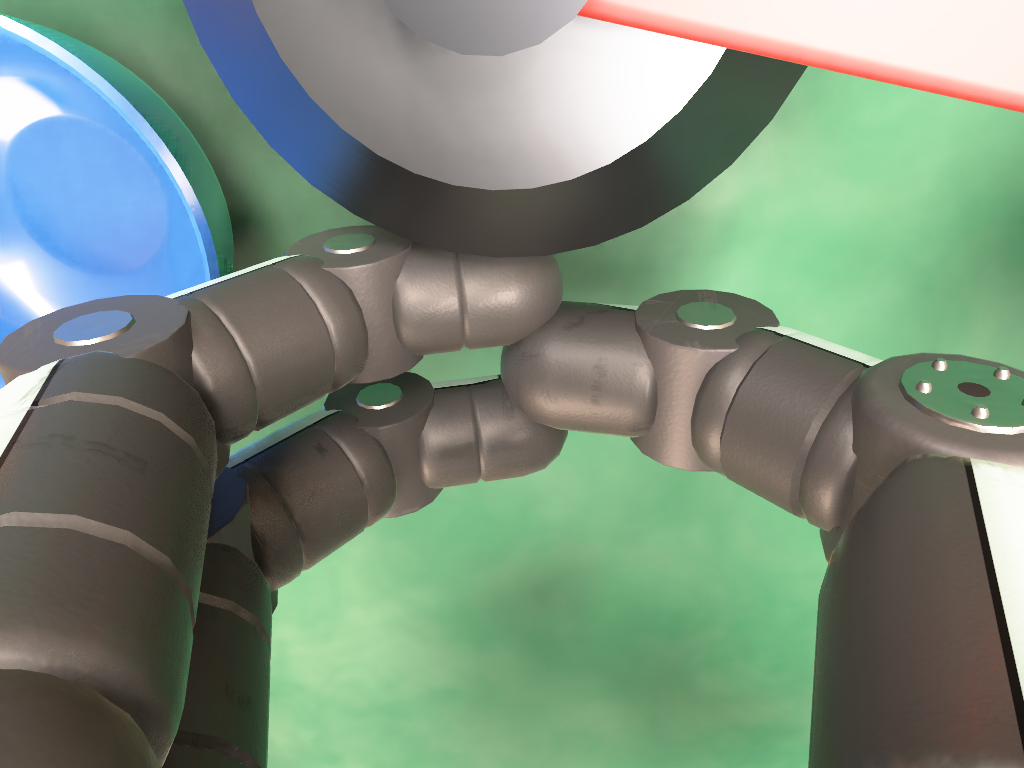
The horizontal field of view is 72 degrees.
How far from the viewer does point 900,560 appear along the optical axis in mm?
71

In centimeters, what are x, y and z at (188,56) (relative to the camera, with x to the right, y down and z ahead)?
(-7.1, -7.2, 15.6)

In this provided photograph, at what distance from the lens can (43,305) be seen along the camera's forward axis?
0.175m

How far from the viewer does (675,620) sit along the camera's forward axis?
24.0 cm

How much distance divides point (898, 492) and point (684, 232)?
10.4 cm

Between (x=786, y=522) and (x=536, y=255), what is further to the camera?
(x=786, y=522)

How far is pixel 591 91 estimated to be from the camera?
8.6 centimetres

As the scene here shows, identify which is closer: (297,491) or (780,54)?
(780,54)

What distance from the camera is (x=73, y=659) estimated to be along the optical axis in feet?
0.167

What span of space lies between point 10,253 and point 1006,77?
0.198 metres

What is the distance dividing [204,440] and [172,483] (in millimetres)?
14

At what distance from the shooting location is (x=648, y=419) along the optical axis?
4.75 inches

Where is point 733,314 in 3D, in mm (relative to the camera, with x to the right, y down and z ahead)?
(37, -12, 119)

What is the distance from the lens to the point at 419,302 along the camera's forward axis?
115 millimetres

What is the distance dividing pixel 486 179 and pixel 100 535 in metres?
0.060

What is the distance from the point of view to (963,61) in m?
0.069

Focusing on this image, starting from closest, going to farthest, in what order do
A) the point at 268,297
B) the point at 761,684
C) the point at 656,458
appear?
1. the point at 268,297
2. the point at 656,458
3. the point at 761,684

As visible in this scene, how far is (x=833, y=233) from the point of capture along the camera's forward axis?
0.557ft

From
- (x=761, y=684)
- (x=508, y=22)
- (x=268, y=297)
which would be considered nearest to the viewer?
(x=508, y=22)

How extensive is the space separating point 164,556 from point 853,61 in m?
0.081

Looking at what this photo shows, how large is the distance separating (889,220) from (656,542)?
114 millimetres

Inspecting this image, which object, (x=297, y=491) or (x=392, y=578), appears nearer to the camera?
(x=297, y=491)

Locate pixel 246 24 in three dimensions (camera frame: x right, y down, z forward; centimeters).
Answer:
(-3.3, -4.4, 8.7)
